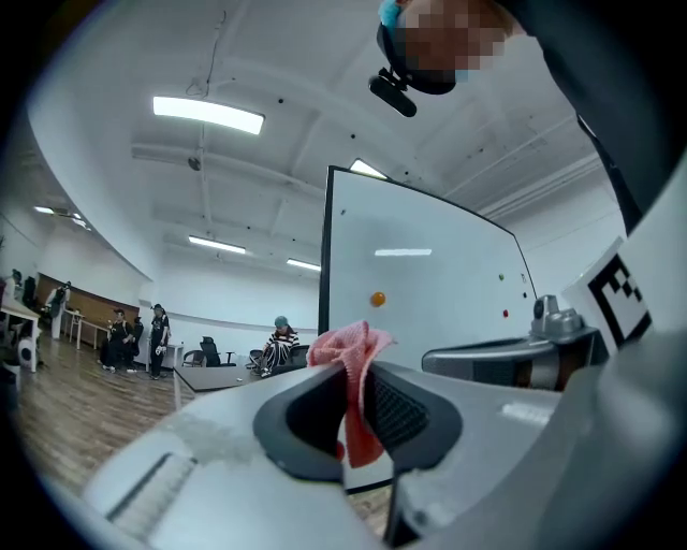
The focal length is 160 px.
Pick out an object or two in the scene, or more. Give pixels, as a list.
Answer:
- cloth (355,361)

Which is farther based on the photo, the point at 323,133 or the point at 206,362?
the point at 206,362

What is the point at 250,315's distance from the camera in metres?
3.25

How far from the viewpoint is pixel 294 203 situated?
2474 millimetres

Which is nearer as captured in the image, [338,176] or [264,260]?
[338,176]

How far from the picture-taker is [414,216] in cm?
49.1

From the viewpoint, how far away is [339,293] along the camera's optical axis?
340 mm

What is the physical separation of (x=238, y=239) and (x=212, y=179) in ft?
4.59

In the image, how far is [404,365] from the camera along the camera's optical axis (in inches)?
12.61

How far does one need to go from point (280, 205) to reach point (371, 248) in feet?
8.61

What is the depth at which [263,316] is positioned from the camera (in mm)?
3350

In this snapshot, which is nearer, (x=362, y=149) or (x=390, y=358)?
(x=390, y=358)

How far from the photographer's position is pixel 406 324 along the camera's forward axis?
0.35 m

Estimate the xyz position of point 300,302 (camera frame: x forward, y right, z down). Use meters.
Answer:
(3.720, -1.079, 0.560)

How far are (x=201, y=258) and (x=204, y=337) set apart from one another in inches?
78.88

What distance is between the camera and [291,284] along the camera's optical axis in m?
3.78

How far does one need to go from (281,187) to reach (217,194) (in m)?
1.13

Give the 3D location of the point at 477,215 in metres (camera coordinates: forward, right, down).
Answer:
(0.634, 0.641, -0.310)
